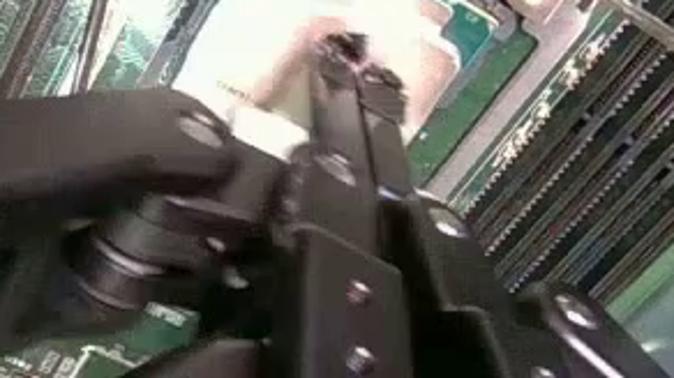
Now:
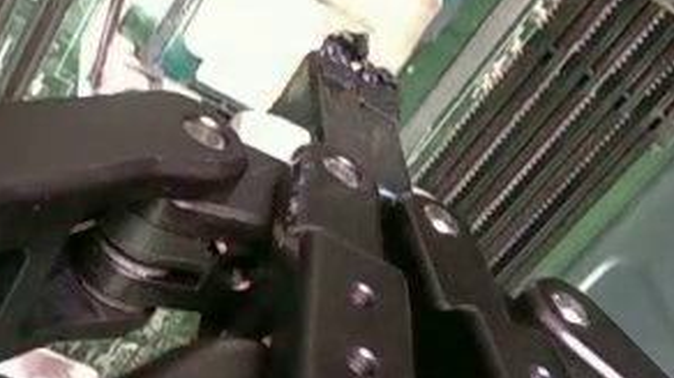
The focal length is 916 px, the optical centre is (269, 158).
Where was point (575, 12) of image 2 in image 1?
[612, 75]
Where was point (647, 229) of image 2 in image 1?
out of view
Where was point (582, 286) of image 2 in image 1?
hidden
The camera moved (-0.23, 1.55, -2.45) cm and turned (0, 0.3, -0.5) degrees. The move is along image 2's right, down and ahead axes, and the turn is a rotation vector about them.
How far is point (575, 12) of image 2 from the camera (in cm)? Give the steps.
Same point in image 1: (612, 75)
Lens distortion: small
Corrected for the turn = (612, 75) rotated by (0, -0.3, 0.5) degrees = (607, 78)
Shift in y = 78 - 12 = 66 px
Pixels from centre = 78 - 158 = -80 px
Depth = (focal length × move down - pixels from centre × move ahead) / shift = (916 × 1.55 - (-80) × (-2.45)) / 66 = (1419.8 - 196) / 66 = 1223.8 / 66 = 18.5 cm
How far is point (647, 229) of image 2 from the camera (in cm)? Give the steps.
Same point in image 1: out of view, so can't triangulate
Depth ≈ 20.9 cm
